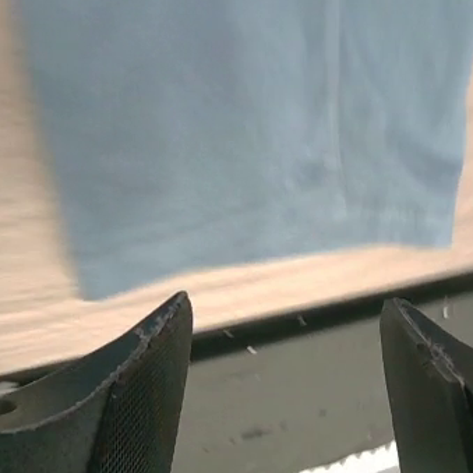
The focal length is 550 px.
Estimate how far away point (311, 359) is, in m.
0.316
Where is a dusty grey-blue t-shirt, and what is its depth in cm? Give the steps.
Location: (250, 70)
Opposite edges: (36, 102), (463, 102)
Apparent size = 463 − 36 = 427 px
Physical size ≈ 19.8 cm
Distance from the camera = focal length × physical size ÷ apparent size = 550 × 19.8 ÷ 427 = 25.5 cm
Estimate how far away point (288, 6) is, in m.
0.230
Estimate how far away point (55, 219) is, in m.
0.233
